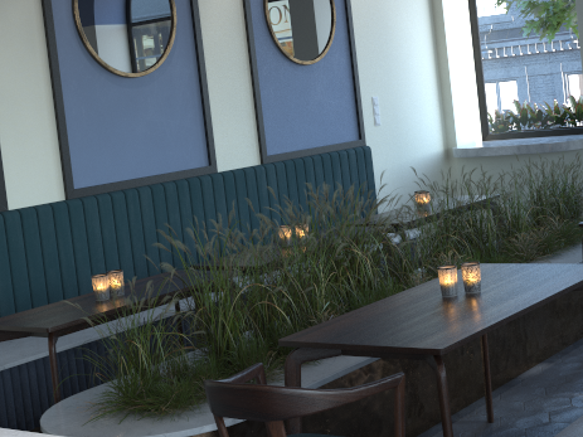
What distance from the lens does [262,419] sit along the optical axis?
11.1 ft

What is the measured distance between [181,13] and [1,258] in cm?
217

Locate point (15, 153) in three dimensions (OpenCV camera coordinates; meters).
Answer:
(-1.56, -0.38, 6.51)

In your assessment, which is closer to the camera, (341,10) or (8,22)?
(8,22)

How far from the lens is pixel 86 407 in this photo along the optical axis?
4.40 metres

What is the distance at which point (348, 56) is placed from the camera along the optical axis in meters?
8.98

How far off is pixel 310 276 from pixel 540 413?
128 centimetres

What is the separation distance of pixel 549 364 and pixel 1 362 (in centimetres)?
288

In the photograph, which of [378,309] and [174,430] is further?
[378,309]

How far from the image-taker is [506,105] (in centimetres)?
1023

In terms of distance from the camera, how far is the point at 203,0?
7.70 m

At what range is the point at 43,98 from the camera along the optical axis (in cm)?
666

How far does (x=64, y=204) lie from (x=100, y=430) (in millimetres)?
2645

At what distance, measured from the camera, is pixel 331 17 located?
8803 millimetres

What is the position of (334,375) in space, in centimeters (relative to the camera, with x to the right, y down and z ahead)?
(18, 64, 463)

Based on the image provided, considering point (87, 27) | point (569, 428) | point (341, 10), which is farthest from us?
point (341, 10)

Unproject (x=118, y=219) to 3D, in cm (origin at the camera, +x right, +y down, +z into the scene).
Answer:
(-105, 0, 699)

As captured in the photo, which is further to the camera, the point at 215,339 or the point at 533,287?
the point at 215,339

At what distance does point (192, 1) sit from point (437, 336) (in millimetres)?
4372

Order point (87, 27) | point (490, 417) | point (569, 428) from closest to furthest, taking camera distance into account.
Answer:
point (569, 428)
point (490, 417)
point (87, 27)

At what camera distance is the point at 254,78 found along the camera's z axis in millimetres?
8058

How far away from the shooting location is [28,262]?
647cm

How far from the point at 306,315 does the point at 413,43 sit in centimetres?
523
